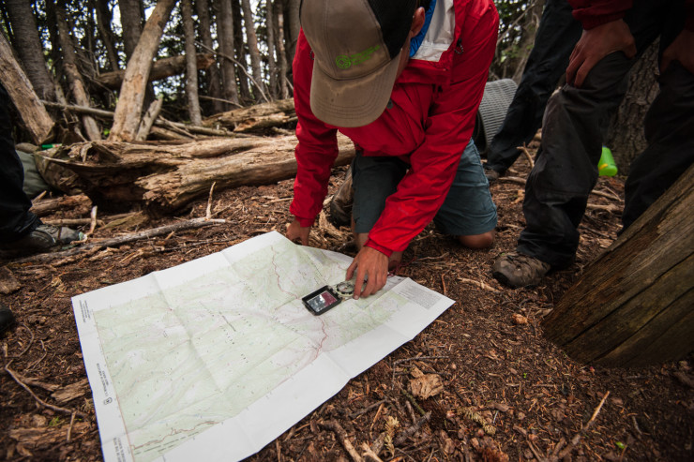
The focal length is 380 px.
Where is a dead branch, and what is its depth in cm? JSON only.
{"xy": [120, 241], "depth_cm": 159.1}
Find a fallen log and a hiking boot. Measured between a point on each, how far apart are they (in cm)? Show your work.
Fallen log: pixel (181, 167), depth ≈ 197.3 cm
Hiking boot: pixel (519, 270), depth ≈ 130.6 cm
Offset across the image ≈ 152.5 cm
Depth offset = 197.3 - 130.6 = 66.7 cm
Straight-line distance = sqrt(offset across the image^2 + depth offset^2) = sqrt(152.5^2 + 66.7^2) = 166.4 cm
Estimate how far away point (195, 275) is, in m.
1.310
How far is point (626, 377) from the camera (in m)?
0.994
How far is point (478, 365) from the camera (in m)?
1.055
